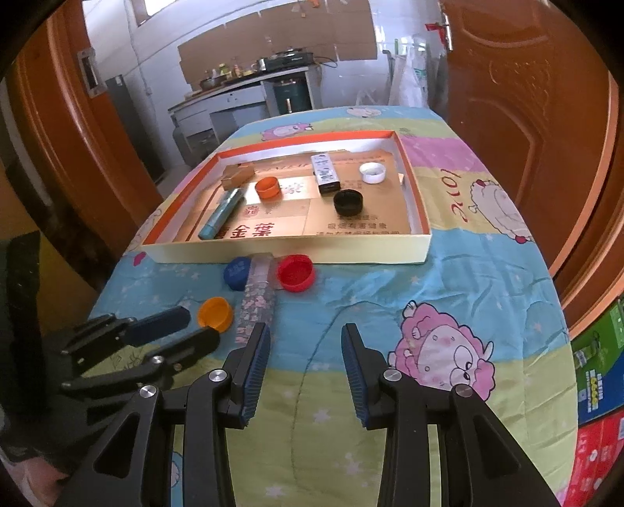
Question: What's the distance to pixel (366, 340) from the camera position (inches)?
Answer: 6.1

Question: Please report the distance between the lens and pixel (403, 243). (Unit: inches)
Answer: 6.6

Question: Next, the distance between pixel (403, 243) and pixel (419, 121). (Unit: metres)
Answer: 0.425

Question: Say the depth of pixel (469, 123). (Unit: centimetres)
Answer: 62.3

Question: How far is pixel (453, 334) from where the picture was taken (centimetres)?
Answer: 14.2

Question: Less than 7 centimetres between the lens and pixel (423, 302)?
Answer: no

